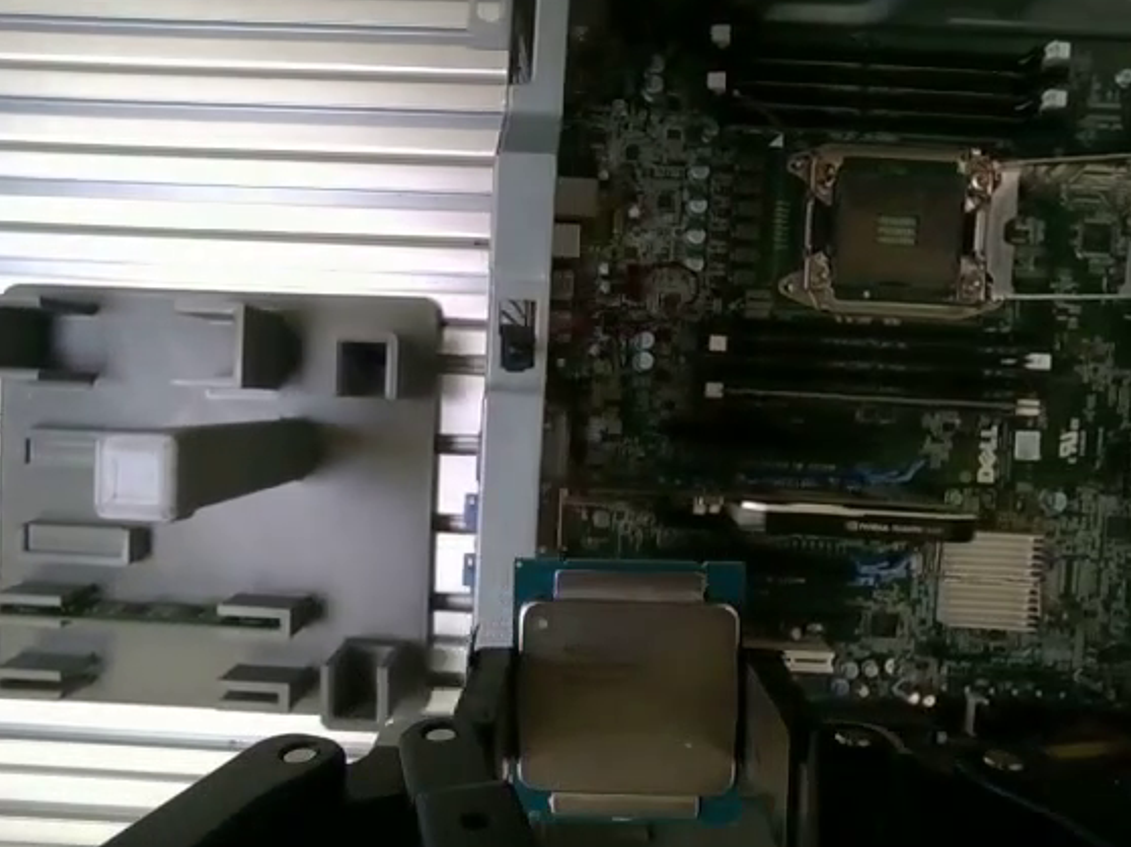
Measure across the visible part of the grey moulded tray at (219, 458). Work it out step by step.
True span ≈ 21.6 cm
Edge pixels: (1, 500), (431, 515)
Span in pixels = √((431 − 1)² + (515 − 500)²) = 430 px
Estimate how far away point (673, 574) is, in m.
0.16
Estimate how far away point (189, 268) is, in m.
0.40
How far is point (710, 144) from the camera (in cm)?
36.5
